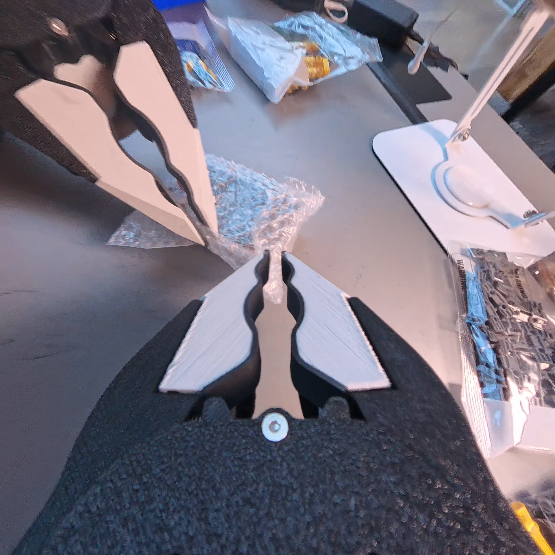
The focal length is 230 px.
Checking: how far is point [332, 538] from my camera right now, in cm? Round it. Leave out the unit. 4
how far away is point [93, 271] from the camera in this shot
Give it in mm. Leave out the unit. 189
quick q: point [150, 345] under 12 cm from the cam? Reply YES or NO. YES.
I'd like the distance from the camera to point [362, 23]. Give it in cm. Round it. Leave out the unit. 40
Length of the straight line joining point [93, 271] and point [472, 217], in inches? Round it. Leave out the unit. 16
